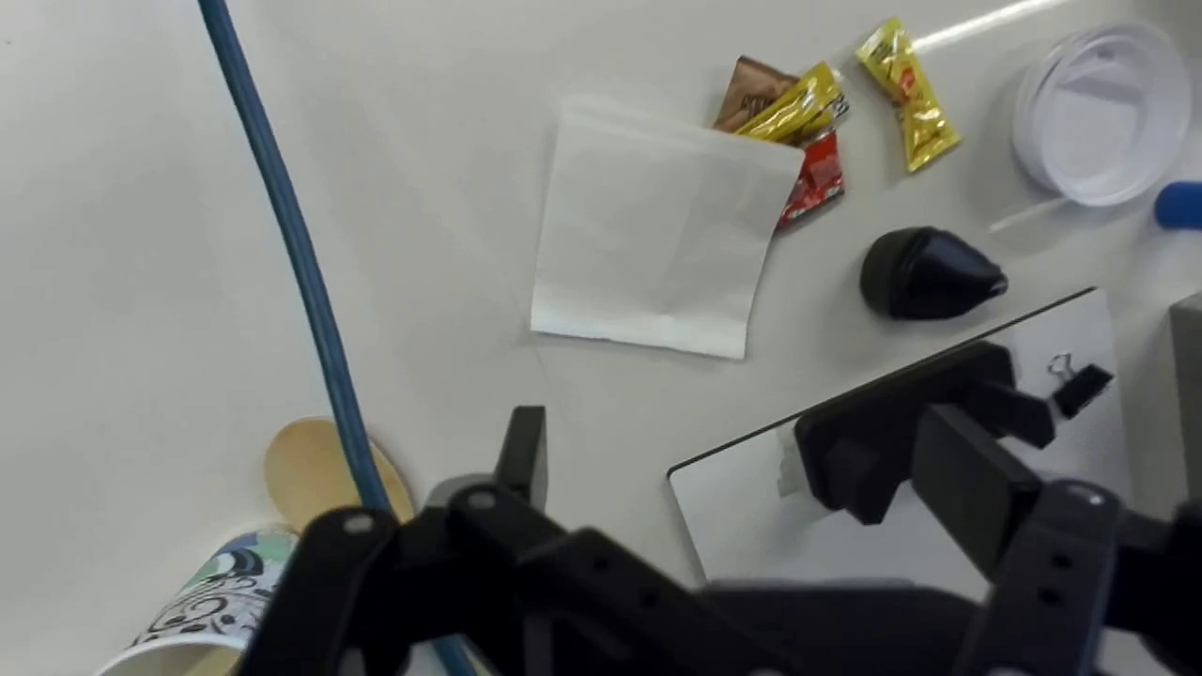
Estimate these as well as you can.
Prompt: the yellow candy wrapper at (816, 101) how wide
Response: approx. 0.025 metres

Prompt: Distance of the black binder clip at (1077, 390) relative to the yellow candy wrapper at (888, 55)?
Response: approx. 0.239 metres

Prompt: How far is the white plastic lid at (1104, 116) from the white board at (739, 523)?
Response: approx. 0.305 metres

